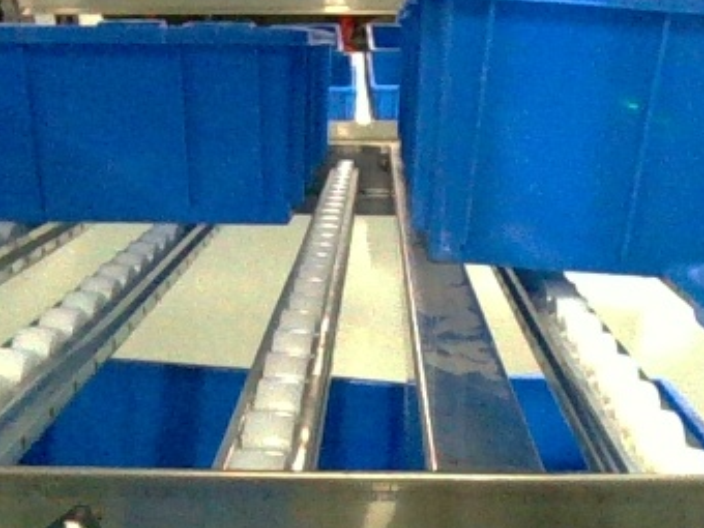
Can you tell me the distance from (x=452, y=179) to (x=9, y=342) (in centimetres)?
27.3

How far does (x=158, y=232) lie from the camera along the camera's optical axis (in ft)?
2.41

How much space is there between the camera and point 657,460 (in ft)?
1.08

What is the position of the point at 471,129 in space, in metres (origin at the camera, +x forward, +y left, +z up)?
(0.504, -0.072, 0.080)

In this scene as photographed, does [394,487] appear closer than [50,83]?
Yes

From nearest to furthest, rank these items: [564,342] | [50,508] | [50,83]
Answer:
[50,508] → [564,342] → [50,83]

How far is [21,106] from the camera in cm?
73.2

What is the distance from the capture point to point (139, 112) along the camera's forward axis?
733 mm

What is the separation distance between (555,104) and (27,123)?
464 millimetres

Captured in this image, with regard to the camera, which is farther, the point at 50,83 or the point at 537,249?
the point at 50,83

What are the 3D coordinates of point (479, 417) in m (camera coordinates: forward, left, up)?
(0.320, -0.050, -0.060)

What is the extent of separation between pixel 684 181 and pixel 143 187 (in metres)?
0.46

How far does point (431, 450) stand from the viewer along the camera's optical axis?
0.975 feet

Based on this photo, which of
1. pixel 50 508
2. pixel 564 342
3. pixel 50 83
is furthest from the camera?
pixel 50 83

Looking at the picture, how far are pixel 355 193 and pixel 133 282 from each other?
0.37 metres

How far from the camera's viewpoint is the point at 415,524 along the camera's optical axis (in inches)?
10.60

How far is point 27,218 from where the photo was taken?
0.76 m

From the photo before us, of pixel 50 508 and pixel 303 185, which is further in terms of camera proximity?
pixel 303 185

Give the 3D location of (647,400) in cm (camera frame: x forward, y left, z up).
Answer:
(37.9, -13.8, -6.4)

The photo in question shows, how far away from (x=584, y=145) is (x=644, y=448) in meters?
0.22

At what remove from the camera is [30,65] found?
72.3 centimetres

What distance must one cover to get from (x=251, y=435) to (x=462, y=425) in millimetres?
103

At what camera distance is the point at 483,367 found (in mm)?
364
